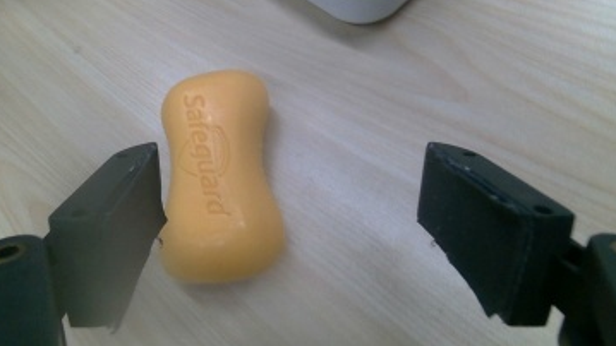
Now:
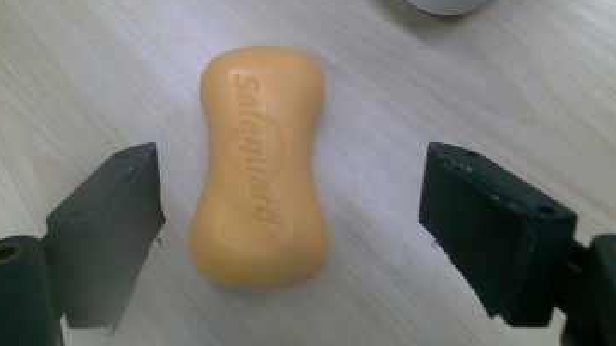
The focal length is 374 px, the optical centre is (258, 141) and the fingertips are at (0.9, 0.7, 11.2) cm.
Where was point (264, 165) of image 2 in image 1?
[212, 166]
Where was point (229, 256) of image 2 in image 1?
[189, 250]
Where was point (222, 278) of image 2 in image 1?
[189, 276]
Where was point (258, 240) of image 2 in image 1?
[212, 231]
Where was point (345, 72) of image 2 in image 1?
[291, 86]
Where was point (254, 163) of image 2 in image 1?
[205, 165]
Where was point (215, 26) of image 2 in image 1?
[177, 68]
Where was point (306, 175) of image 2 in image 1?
[256, 172]
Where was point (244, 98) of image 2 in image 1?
[193, 113]
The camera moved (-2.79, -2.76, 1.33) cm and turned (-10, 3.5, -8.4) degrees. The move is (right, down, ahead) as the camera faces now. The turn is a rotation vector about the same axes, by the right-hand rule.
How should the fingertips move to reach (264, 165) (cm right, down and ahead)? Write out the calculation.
Same point in image 1: (212, 166)
Lens distortion: small
Without the rotation = (212, 166) rotated by (10, -3.5, 8.4) degrees = (190, 92)
Shift in x = 190 - 264 = -74 px
Pixels from centre = 190 - 258 = -68 px
Depth = (focal length * move right - pixels from centre * move ahead) / shift = (374 * (-2.79) - (-68) * 1.33) / (-74) = (-1043.46 - (-90.44)) / (-74) = -953.02 / (-74) = 12.9 cm
Right of the camera = (x - centre x) * depth / focal length = (264 - 258) * 12.9 / 374 = 0.2 cm
Down from the camera = (y - centre y) * depth / focal length = (165 - 141) * 12.9 / 374 = 0.8 cm
From the fingertips = (right, down, depth) - fingertips = (0.2, 0.8, 12.9) - (0.9, 0.7, 11.2) = (-0.7, 0.1, 1.7) cm
Is that point where the fingertips would close? maybe
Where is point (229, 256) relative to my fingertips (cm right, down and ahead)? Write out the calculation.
Same point in image 1: (189, 250)
Lens distortion: small
Without the rotation = (189, 250) rotated by (10, -3.5, 8.4) degrees = (157, 171)
Shift in y = 171 - 256 = -85 px
Pixels from centre = 171 - 141 = 30 px
Depth = (focal length * move down - pixels from centre * move ahead) / shift = (374 * (-2.76) - 30 * 1.33) / (-85) = (-1032.24 - 39.9) / (-85) = -1072.14 / (-85) = 12.6 cm
Right of the camera = (x - centre x) * depth / focal length = (229 - 258) * 12.6 / 374 = -1.0 cm
Down from the camera = (y - centre y) * depth / focal length = (256 - 141) * 12.6 / 374 = 3.9 cm
From the fingertips = (right, down, depth) - fingertips = (-1.0, 3.9, 12.6) - (0.9, 0.7, 11.2) = (-1.9, 3.2, 1.4) cm
Is that point where the fingertips would close? no
